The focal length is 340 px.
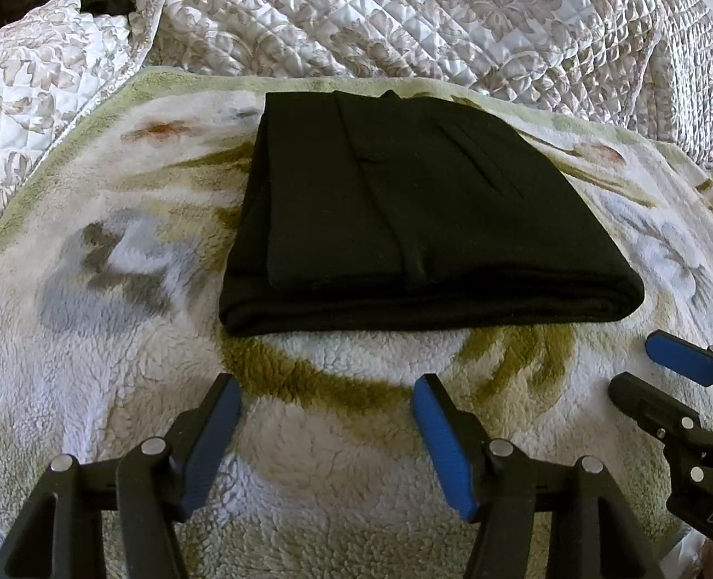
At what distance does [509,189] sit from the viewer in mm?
160

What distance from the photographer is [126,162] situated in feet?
0.633

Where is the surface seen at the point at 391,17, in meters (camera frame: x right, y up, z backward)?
(0.056, 0.354, -0.333)

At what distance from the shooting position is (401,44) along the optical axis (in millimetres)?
353

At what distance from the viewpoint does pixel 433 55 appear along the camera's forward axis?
366 millimetres

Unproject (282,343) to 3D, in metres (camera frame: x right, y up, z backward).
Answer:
(-0.029, -0.021, -0.130)

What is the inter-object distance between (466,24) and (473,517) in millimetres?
514

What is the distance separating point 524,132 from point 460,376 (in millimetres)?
310

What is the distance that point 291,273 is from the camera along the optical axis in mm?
121

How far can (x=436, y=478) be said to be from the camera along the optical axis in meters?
0.099

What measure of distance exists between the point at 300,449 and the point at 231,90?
361mm

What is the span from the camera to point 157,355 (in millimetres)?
113

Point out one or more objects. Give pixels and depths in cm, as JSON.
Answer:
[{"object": "floral fleece blanket", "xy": [330, 490], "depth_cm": 9.4}]

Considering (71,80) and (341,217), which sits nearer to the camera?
(341,217)

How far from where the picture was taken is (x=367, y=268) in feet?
0.405

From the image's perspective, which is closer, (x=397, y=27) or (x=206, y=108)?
(x=206, y=108)

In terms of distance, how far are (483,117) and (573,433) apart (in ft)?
0.736

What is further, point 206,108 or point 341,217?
point 206,108
